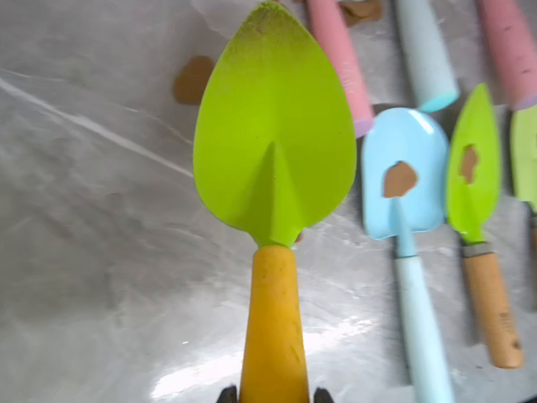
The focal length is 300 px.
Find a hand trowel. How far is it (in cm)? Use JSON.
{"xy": [474, 146], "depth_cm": 23.7}
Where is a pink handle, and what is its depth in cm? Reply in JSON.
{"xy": [522, 68], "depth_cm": 21.9}
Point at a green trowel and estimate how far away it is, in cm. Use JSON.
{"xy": [276, 155], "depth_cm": 13.0}
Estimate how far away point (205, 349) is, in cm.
19.8
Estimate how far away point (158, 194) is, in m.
0.189
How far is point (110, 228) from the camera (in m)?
0.183
